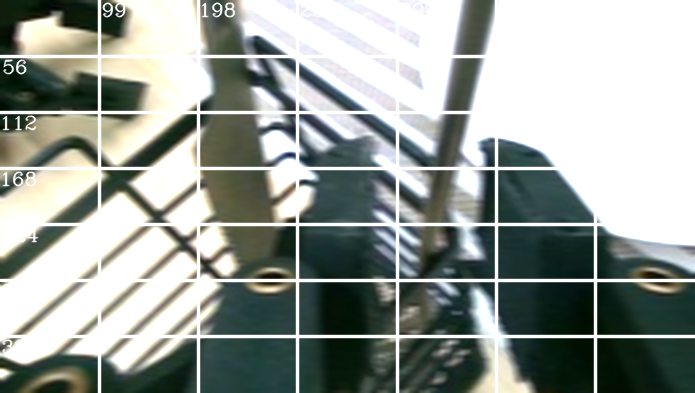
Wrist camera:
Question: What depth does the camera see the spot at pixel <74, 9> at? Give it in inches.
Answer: 14.7

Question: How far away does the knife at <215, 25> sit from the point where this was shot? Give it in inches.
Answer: 5.6

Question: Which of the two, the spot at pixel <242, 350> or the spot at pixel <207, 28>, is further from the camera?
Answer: spot at pixel <207, 28>

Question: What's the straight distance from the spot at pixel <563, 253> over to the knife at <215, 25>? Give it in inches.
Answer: 4.1

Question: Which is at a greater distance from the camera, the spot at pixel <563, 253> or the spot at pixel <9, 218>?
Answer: spot at pixel <9, 218>

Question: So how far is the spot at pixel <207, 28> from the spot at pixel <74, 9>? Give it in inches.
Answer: 11.0

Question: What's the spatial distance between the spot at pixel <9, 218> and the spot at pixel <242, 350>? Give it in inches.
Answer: 12.6

